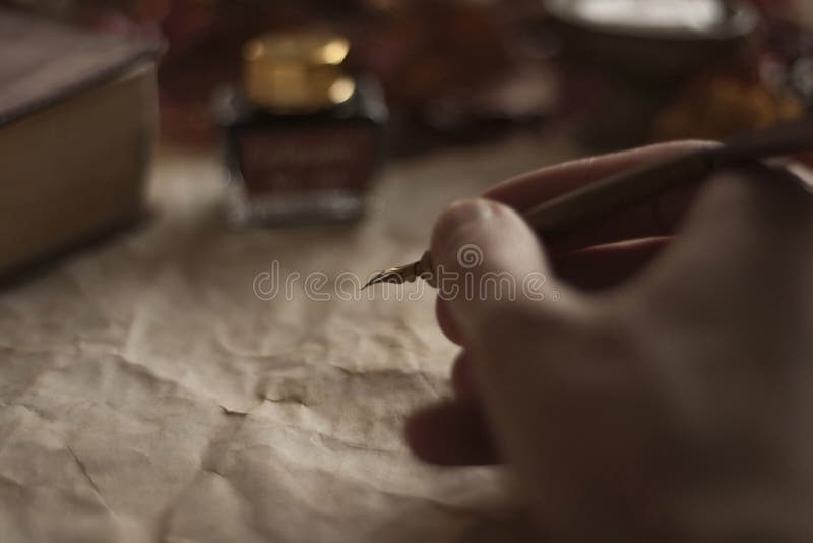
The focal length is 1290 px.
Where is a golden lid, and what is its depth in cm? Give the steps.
Pixel: (297, 69)
Endpoints: (243, 69), (344, 71)
Size in the image = √((344 - 243)² + (71 - 69)²) = 101 px
Physical size ≈ 3.2 cm
Distance from the camera = focal length × physical size / size in the image = 1290 × 3.2 / 101 = 40.9 cm
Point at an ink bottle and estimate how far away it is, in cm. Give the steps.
Pixel: (300, 132)
Endpoints: (292, 222), (308, 31)
Size in the image = √((308 - 292)² + (222 - 31)²) = 192 px
Physical size ≈ 6.1 cm
Distance from the camera = focal length × physical size / size in the image = 1290 × 6.1 / 192 = 41.0 cm
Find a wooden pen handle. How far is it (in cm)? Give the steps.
Pixel: (618, 192)
Endpoints: (530, 225), (715, 154)
Size in the image = √((715 - 530)² + (225 - 154)²) = 198 px
Physical size ≈ 4.5 cm
Distance from the camera = focal length × physical size / size in the image = 1290 × 4.5 / 198 = 29.3 cm
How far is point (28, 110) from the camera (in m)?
0.353
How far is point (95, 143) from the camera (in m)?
0.387
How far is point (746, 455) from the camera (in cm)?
25.6
